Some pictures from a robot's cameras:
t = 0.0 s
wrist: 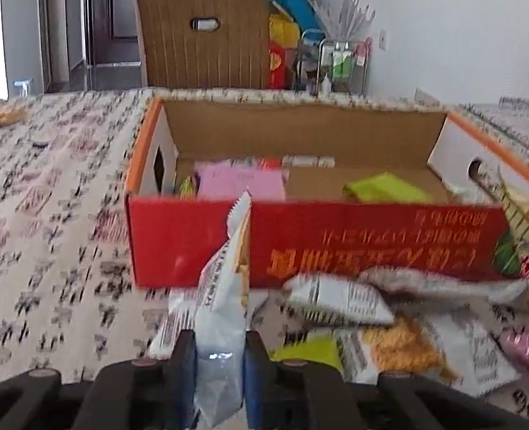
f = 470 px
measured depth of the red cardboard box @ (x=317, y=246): 29.1 cm.
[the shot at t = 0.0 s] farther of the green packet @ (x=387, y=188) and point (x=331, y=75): Point (x=331, y=75).
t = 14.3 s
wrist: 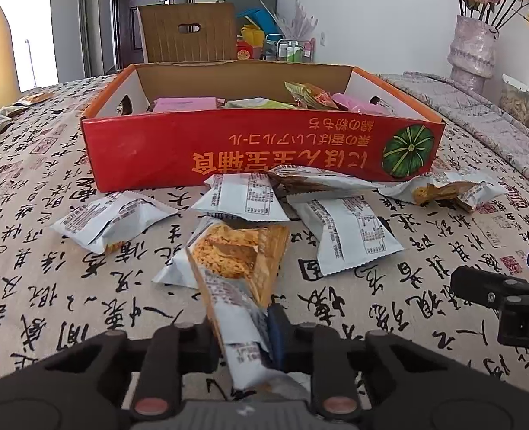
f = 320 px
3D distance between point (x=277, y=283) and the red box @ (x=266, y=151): 11.4 cm.
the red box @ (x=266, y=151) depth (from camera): 25.8 cm.
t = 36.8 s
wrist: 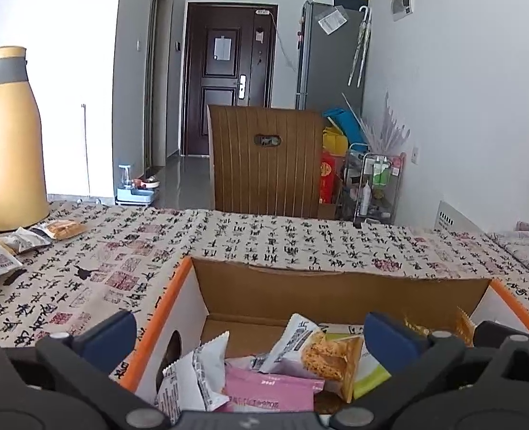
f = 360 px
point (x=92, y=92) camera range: 237.5 cm.
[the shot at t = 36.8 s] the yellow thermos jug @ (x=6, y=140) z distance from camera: 45.3 cm.
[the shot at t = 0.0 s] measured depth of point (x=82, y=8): 407.9 cm.
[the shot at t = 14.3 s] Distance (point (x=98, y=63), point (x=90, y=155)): 392.0 cm.
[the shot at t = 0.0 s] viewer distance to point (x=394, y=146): 50.8 cm.
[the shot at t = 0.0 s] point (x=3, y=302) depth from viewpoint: 26.8 cm.
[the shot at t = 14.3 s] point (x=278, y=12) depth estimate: 258.3 cm.
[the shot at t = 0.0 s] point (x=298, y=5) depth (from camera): 259.9 cm.
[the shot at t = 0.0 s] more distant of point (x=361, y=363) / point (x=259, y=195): Point (x=259, y=195).
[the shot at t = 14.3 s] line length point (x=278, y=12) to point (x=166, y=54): 203.6 cm.
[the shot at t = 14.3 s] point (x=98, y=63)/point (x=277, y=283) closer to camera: Point (x=277, y=283).
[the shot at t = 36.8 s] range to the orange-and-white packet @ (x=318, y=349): 23.6 cm.
